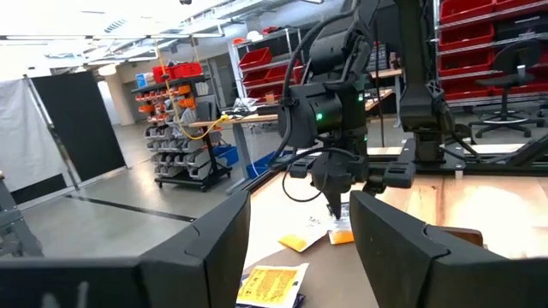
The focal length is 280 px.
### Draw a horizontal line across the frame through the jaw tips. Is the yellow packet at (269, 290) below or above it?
below

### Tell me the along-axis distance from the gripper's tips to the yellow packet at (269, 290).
15.6 centimetres

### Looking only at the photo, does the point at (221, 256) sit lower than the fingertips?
yes

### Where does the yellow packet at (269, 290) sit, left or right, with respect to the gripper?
left

